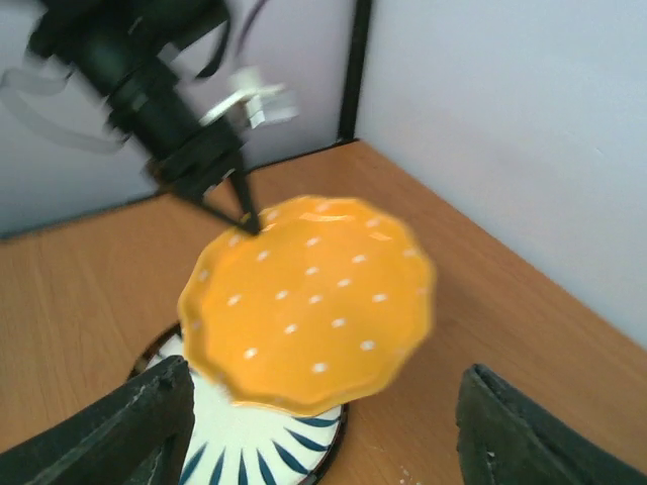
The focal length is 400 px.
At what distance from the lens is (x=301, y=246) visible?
1.133 feet

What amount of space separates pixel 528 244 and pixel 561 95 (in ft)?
0.719

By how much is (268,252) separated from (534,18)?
1.504ft

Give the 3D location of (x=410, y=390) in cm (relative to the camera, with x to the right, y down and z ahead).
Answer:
(9.8, 16.7, 43.9)

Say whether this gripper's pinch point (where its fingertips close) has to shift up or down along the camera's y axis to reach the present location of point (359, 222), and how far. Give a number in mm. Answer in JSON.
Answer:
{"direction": "up", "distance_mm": 48}

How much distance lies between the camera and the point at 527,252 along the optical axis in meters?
0.614

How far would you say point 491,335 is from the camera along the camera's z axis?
0.504m

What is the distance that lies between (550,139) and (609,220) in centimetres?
12.9

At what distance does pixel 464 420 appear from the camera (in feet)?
0.299

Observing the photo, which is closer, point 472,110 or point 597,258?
point 597,258

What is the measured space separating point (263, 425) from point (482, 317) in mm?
317

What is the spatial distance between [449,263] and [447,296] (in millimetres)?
67

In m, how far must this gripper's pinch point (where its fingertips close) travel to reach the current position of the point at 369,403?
0.360

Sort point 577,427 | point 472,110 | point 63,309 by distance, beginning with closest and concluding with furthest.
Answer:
1. point 577,427
2. point 63,309
3. point 472,110

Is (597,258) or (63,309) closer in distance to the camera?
(63,309)

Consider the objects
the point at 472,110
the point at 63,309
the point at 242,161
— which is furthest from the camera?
the point at 472,110

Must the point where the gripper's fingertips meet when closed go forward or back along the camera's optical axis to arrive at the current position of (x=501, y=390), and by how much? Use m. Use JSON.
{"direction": "back", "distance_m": 0.019}

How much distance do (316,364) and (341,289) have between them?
63mm

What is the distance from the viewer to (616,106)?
0.457 m

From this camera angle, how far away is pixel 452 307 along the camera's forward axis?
53.2 centimetres

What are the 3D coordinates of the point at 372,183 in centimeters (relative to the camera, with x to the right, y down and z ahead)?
(9.0, -10.4, 72.3)

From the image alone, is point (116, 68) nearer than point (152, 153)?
Yes

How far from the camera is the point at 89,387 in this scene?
0.402 metres

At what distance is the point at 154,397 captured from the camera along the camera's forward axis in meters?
0.073

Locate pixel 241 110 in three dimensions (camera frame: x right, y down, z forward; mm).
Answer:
(-67, -106, 322)

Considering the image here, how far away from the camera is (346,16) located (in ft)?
2.365

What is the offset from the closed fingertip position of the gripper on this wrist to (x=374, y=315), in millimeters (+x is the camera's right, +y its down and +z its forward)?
(36, 22, 195)
